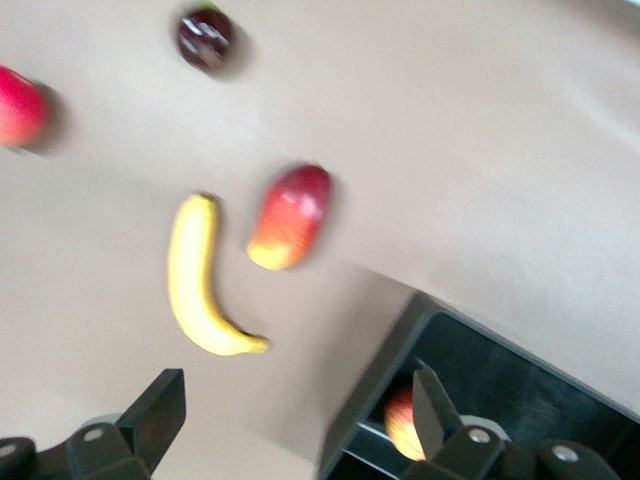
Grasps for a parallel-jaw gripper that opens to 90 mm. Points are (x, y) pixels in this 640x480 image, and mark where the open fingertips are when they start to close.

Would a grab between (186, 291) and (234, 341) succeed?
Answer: No

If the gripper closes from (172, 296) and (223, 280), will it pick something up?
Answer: Yes

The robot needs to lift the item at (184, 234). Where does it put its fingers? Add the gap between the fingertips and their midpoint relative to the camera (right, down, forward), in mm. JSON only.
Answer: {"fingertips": [[169, 274], [225, 259]], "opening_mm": 70, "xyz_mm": [-146, 26, 449]}

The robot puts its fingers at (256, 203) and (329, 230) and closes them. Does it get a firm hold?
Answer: Yes

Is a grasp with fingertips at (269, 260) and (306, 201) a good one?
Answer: No

